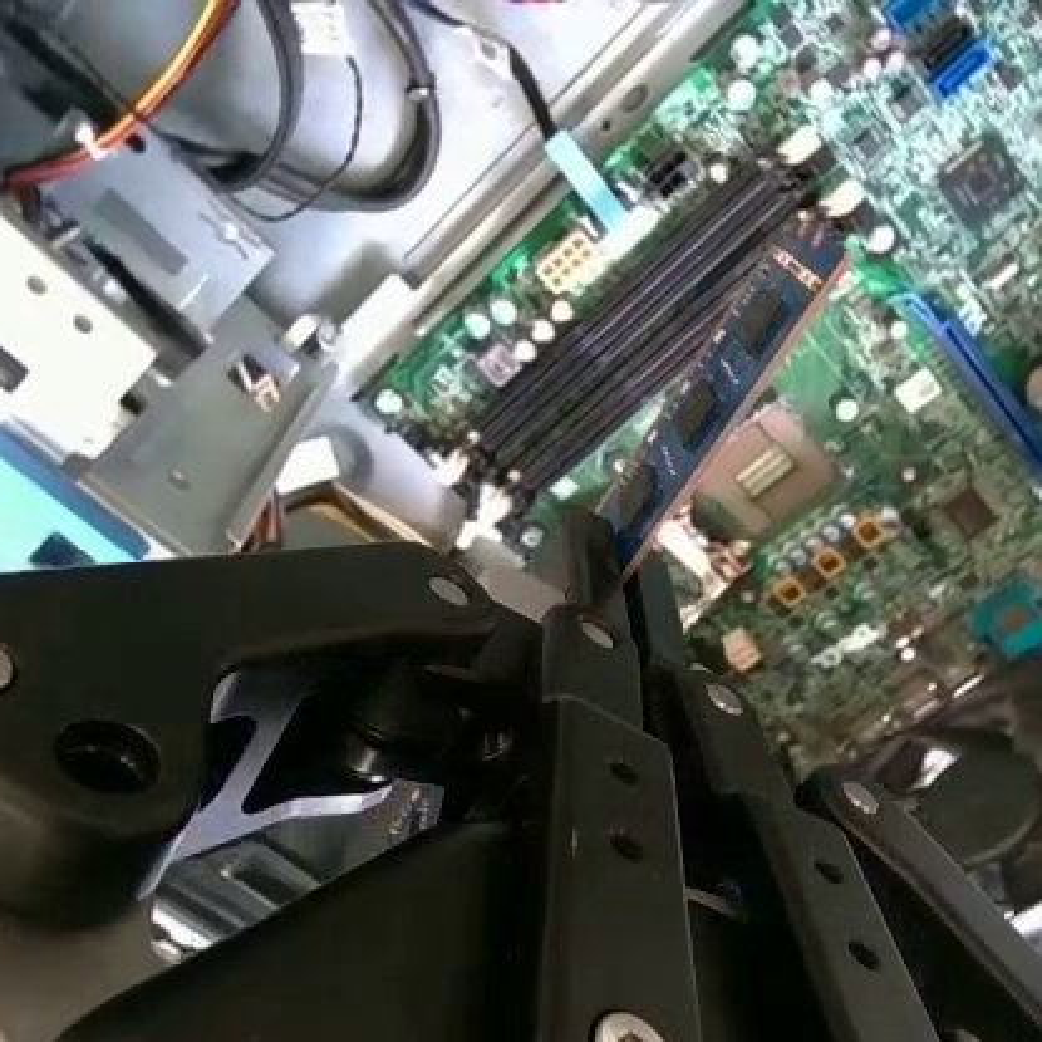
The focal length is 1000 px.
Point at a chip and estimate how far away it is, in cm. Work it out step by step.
Pixel: (982, 177)
Endpoints: (960, 153), (1003, 209)
Size in the image = √((1003 − 960)² + (209 − 153)²) = 71 px
Physical size ≈ 2.3 cm
Distance from the camera = focal length × physical size ÷ size in the image = 1000 × 2.3 ÷ 71 = 32.4 cm
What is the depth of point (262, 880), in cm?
26.8
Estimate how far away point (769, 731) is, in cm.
41.9
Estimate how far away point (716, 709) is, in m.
0.119
